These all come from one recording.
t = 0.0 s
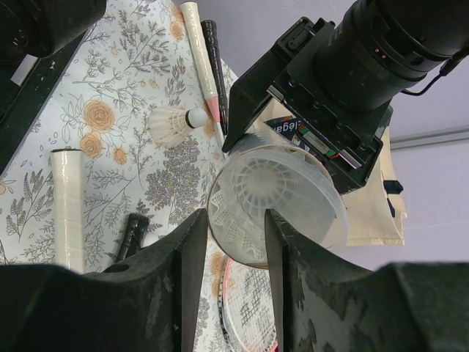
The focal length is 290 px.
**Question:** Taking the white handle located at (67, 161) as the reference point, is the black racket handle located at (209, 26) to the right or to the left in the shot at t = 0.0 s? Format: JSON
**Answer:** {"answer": "right"}

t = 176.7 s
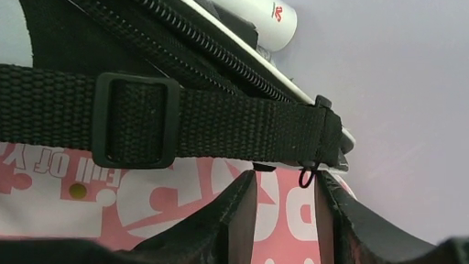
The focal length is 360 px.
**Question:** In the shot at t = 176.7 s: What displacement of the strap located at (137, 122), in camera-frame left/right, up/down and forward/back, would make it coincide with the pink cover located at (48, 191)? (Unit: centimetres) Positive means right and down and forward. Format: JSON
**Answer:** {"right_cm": -11.6, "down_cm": 4.1, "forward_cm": 13.5}

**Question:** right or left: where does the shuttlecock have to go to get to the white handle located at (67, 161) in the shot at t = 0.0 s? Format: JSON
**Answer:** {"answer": "left"}

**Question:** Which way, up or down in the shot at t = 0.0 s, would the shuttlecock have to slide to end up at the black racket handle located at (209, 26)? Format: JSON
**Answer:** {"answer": "up"}

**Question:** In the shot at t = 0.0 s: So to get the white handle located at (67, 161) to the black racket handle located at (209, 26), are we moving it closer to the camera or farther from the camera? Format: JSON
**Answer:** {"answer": "farther"}

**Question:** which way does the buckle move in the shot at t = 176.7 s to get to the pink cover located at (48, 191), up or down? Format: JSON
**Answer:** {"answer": "down"}

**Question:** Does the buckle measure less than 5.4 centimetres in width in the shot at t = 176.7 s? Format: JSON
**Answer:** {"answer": true}

